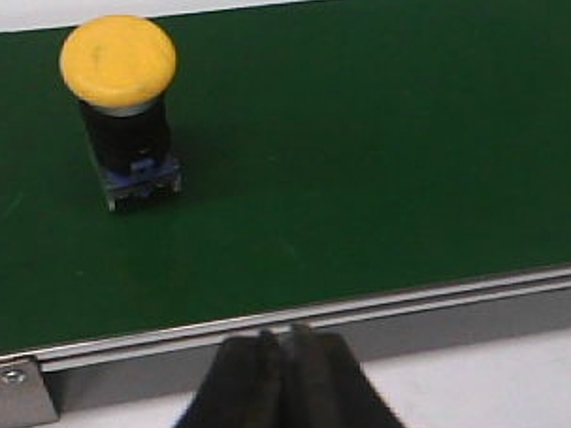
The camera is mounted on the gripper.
Measured point to point, the surface at [392, 357] and the surface at [279, 208] are 95 mm apart.
The estimated depth of the surface at [10, 319] from the camera is 333 mm.
Looking through the camera, the surface at [244, 65] is about 397 mm away.
The camera is separated from the surface at [379, 55] by 405 mm.
The surface at [445, 155] appears at a camera distance of 381 mm.
In camera coordinates, the surface at [392, 357] has a depth of 410 mm.
The camera sees the surface at [402, 104] at a depth of 393 mm.
